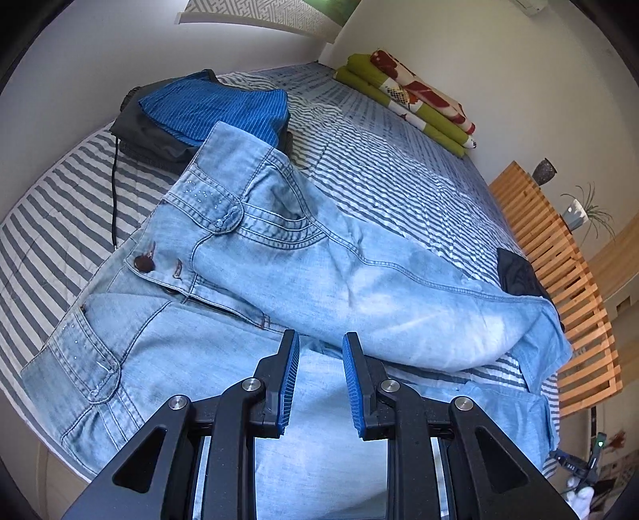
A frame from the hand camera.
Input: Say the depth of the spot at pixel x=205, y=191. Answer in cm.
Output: 22.6
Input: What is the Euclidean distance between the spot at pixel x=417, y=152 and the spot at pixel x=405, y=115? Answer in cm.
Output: 49.1
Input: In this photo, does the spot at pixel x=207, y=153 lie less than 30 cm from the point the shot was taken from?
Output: Yes
